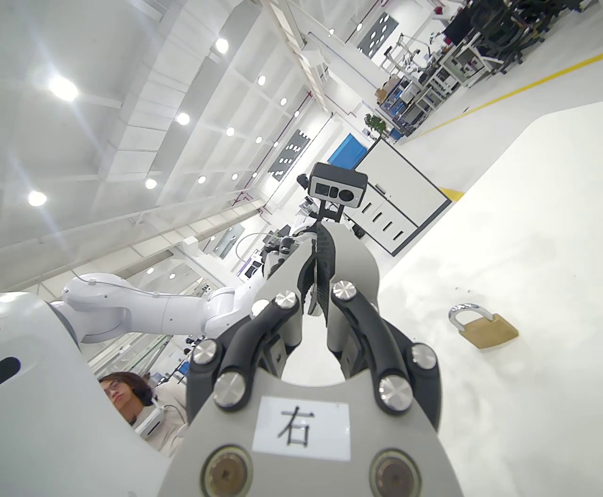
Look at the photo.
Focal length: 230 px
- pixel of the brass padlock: (482, 326)
